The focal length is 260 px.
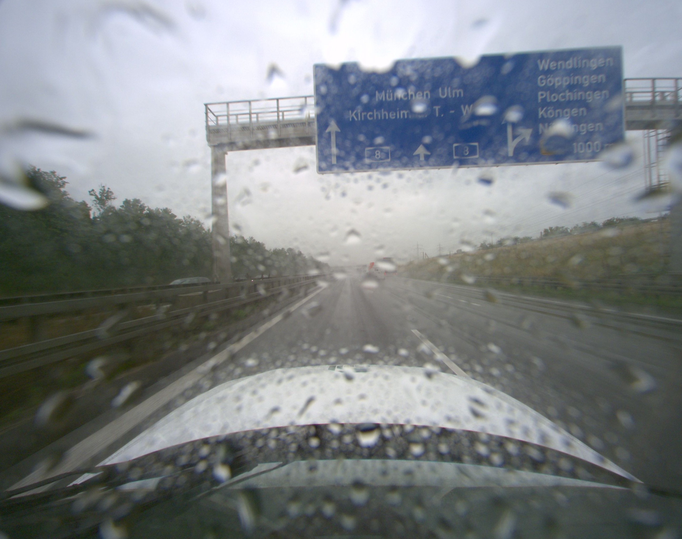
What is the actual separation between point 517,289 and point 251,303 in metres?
18.2

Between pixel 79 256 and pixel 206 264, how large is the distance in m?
23.9

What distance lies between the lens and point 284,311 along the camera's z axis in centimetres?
957

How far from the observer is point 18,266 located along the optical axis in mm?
22878

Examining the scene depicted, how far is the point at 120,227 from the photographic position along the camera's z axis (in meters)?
34.6

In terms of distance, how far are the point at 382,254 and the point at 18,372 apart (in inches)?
1929

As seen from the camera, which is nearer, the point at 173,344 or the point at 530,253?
the point at 173,344

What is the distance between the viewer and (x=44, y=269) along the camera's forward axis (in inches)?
971

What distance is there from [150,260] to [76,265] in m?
8.47

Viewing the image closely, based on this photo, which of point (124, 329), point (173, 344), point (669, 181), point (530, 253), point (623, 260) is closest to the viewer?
point (124, 329)

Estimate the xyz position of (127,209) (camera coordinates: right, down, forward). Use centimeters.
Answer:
(-3194, -846, 3728)

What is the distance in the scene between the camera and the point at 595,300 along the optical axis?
12664 millimetres

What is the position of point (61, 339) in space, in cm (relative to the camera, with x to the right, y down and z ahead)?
(-384, 95, 344)

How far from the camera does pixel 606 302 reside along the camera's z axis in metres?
12.1

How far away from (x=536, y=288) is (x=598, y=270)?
420cm

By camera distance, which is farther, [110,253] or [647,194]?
[110,253]

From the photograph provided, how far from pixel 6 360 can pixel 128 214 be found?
4690cm

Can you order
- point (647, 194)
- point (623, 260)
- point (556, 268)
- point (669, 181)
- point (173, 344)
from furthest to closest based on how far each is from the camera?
point (556, 268) → point (623, 260) → point (647, 194) → point (669, 181) → point (173, 344)

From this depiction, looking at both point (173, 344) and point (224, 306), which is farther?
point (224, 306)

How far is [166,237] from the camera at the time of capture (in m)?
42.3

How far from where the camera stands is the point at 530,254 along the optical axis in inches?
1063

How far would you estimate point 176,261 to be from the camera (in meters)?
44.3

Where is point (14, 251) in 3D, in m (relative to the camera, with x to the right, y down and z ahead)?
(-29.57, -1.40, 22.76)
